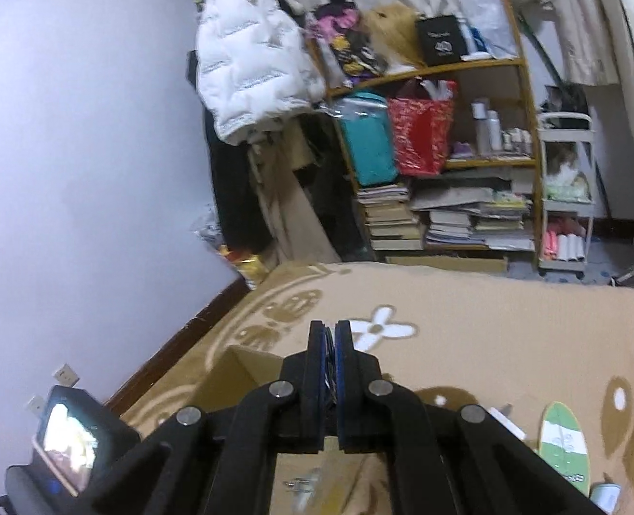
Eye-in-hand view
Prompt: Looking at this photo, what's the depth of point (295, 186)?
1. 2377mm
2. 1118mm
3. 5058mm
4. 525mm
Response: 2.

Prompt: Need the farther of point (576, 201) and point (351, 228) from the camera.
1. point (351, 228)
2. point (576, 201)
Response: 1.

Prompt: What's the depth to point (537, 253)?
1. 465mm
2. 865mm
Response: 2.

